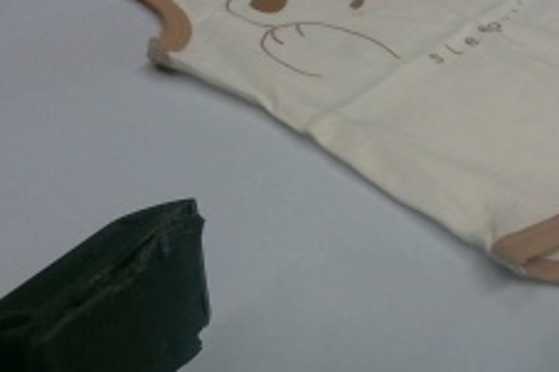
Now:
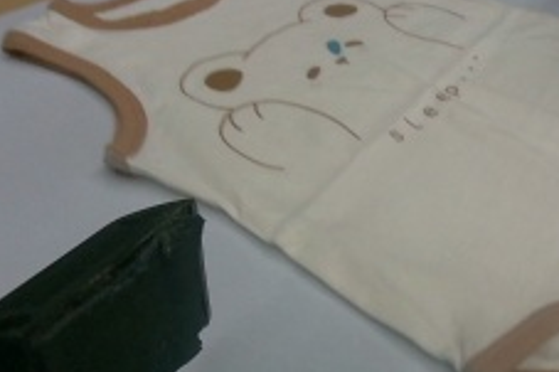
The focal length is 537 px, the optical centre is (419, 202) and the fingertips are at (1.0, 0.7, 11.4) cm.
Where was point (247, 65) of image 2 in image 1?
out of view
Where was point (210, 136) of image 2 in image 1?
[251, 46]
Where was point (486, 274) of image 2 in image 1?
[521, 175]
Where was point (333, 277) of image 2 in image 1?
[364, 164]
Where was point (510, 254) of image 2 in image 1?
[548, 161]
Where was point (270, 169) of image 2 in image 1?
[307, 75]
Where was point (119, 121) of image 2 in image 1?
[165, 29]
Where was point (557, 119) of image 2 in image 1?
out of view
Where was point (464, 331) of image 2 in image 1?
[496, 219]
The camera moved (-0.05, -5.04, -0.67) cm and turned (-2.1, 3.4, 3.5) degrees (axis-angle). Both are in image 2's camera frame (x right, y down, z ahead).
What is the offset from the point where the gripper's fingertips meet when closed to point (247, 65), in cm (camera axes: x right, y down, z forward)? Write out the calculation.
Match in image 1: out of view, so can't triangulate
Depth by eye ≈ 31.8 cm
Right of the camera = (x − centre x) × depth ÷ focal length = (247 − 419) × 31.8 ÷ 537 = -10.2 cm
Down from the camera = (y − centre y) × depth ÷ focal length = (65 − 202) × 31.8 ÷ 537 = -8.1 cm
Offset = (right, down, depth) − fingertips = (-10.2, -8.1, 31.8) − (1.0, 0.7, 11.4) = (-11.2, -8.8, 20.4) cm
Would the fingertips close on that exact spot? no
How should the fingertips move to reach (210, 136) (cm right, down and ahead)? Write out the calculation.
Match in image 1: (251, 46)
Lens distortion: small
With the camera's turn undone = (251, 46) rotated by (2.1, -3.4, -3.5) degrees = (203, 33)
Parallax in y = 33 − 136 = -103 px
Pixels from centre = 33 − 202 = -169 px
Depth = (focal length × move down − pixels from centre × move ahead) ÷ parallax = (537 × (-5.04) − (-169) × (-0.67)) ÷ (-103) = (-2706.48 − 113.23) ÷ (-103) = -2819.71 ÷ (-103) = 27.4 cm
Right of the camera = (x − centre x) × depth ÷ focal length = (210 − 419) × 27.4 ÷ 537 = -10.7 cm
Down from the camera = (y − centre y) × depth ÷ focal length = (136 − 202) × 27.4 ÷ 537 = -3.4 cm
Offset = (right, down, depth) − fingertips = (-10.7, -3.4, 27.4) − (1.0, 0.7, 11.4) = (-11.7, -4.1, 16.0) cm
Would the fingertips close on that exact spot? no
